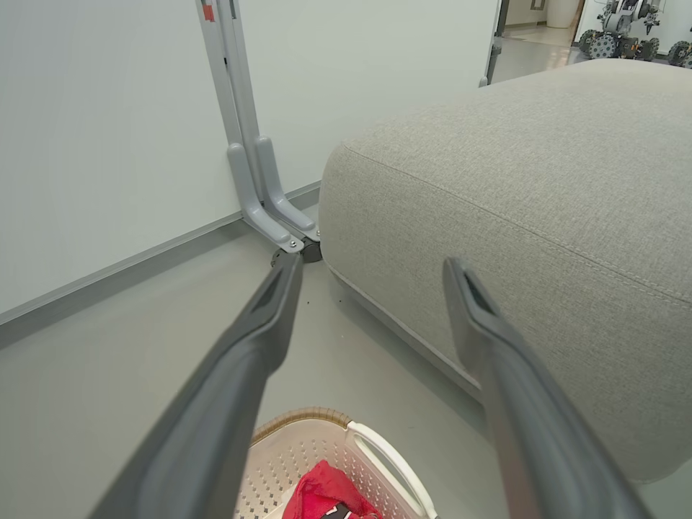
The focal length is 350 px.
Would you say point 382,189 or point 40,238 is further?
point 40,238

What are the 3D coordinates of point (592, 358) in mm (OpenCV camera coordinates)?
(219, 88, 299)

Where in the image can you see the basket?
(362, 450)

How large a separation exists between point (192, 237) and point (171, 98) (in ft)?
0.946

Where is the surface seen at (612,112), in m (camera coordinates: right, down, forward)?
(0.397, -0.220, 0.488)

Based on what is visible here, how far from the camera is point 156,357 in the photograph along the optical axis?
61.9 cm

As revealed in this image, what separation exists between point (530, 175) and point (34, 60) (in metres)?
0.683

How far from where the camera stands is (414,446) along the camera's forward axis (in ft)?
1.617

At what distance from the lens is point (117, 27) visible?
0.531 m

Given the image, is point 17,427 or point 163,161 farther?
point 163,161

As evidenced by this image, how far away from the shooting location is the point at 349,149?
0.504 metres

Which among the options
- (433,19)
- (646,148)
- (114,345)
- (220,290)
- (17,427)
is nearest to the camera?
(646,148)

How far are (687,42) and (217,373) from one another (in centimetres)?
393.3

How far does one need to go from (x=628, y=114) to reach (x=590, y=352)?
0.399m

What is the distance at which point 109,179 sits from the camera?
24.48 inches

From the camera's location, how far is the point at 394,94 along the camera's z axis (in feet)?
3.267

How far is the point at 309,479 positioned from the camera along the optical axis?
0.338 meters

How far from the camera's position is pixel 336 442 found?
15.12 inches
